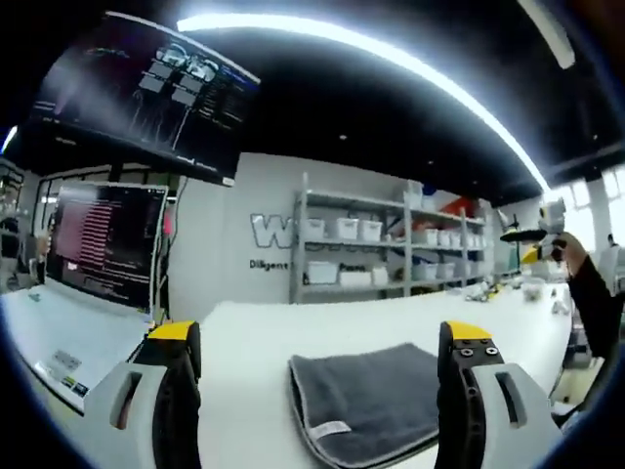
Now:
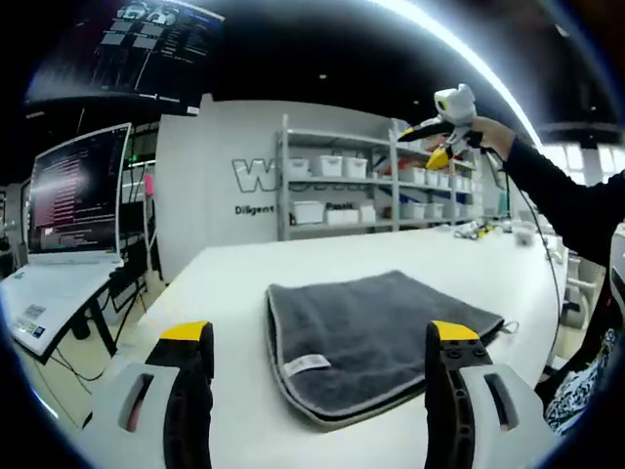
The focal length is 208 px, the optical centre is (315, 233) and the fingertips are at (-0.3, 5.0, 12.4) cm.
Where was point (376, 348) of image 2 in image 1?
[390, 415]
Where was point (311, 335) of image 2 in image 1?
[332, 405]
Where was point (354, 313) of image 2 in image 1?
[370, 384]
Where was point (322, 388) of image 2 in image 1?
[345, 448]
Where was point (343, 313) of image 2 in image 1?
[360, 384]
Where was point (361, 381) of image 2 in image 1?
[378, 442]
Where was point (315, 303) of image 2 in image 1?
[335, 374]
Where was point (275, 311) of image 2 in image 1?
[299, 382]
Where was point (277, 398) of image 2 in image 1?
[305, 454]
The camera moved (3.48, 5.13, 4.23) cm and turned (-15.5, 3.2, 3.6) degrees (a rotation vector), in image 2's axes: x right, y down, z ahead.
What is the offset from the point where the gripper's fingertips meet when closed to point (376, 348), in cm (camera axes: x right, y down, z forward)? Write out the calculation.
Same point in image 1: (390, 415)
Lens distortion: too large to triangulate
Estimated depth ~ 23.5 cm
Right of the camera ~ 8.0 cm
Down from the camera ~ 15.1 cm
From the fingertips = (right, down, depth) - fingertips = (8.0, 15.1, 23.5) - (-0.3, 5.0, 12.4) = (8.3, 10.1, 11.1) cm
Between the fingers? no
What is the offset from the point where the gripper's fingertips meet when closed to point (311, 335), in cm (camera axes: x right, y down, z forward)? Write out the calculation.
Same point in image 1: (332, 405)
Lens distortion: too large to triangulate
Estimated depth ~ 27.2 cm
Right of the camera ~ -0.7 cm
Down from the camera ~ 14.6 cm
From the fingertips = (right, down, depth) - fingertips = (-0.7, 14.6, 27.2) - (-0.3, 5.0, 12.4) = (-0.4, 9.6, 14.8) cm
Between the fingers? no
